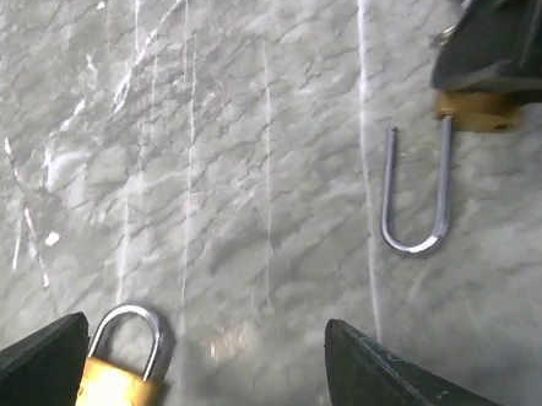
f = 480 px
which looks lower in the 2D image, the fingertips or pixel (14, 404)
pixel (14, 404)

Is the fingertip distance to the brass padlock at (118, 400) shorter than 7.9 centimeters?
yes

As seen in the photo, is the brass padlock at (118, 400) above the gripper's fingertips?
no

